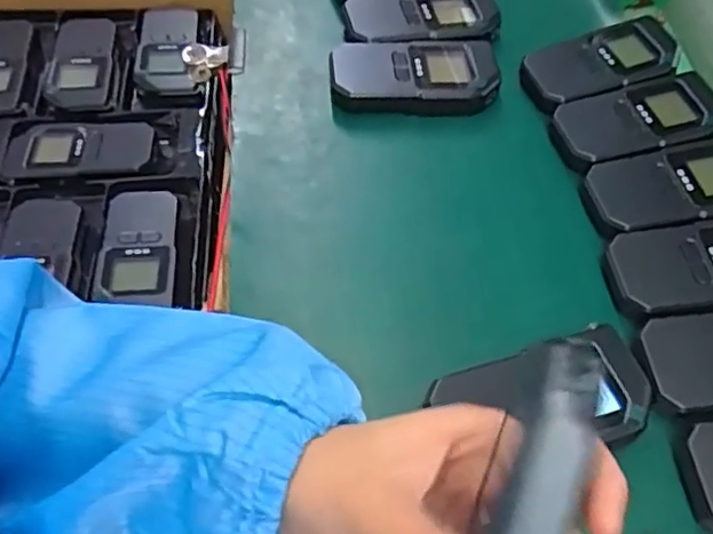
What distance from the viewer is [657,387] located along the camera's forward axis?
342mm

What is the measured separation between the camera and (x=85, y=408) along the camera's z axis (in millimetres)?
300

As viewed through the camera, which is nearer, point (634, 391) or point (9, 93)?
point (634, 391)

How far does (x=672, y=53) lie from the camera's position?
47.3 centimetres

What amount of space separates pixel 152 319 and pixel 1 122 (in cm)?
33.5

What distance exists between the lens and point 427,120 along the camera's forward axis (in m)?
0.45

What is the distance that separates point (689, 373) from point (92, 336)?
0.30m

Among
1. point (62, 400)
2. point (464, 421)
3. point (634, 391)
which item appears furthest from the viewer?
point (634, 391)

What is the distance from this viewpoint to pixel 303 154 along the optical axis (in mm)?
437

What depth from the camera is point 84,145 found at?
21.64 inches

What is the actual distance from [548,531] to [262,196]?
290 millimetres

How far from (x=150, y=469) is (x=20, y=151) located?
1.282ft

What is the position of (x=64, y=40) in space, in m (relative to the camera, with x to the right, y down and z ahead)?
(-0.261, -0.203, 0.612)

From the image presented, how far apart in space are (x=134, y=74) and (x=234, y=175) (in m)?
0.23

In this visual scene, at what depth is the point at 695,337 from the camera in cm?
35.3

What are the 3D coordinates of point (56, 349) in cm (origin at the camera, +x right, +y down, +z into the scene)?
(-14.3, 3.9, 32.9)

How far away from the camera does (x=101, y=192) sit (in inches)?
21.34

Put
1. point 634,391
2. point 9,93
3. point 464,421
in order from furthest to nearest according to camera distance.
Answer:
1. point 9,93
2. point 634,391
3. point 464,421

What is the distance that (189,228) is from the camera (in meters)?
0.55

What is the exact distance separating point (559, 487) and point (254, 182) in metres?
0.30

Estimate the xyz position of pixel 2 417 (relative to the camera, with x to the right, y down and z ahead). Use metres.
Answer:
(-0.159, 0.068, 0.311)

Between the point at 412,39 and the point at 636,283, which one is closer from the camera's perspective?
the point at 636,283

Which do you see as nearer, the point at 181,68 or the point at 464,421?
the point at 464,421
